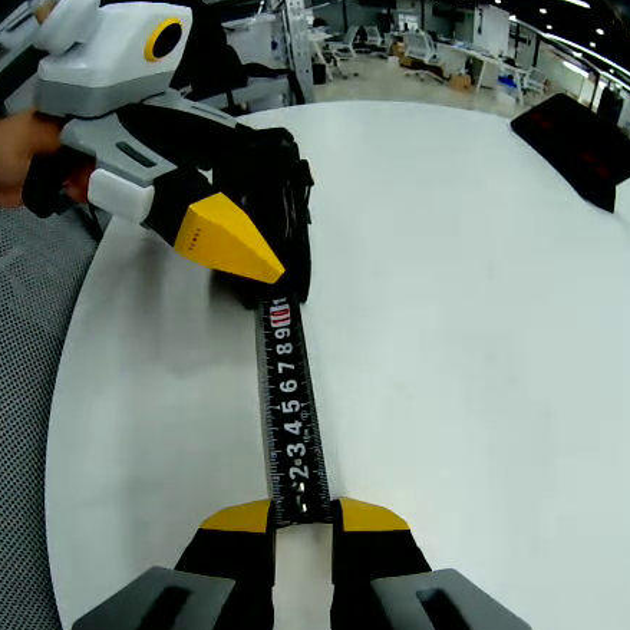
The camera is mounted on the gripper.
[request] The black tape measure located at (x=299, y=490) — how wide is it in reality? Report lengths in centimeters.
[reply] approximately 2.1 cm
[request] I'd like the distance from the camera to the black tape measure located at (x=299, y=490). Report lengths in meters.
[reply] approximately 0.107 m
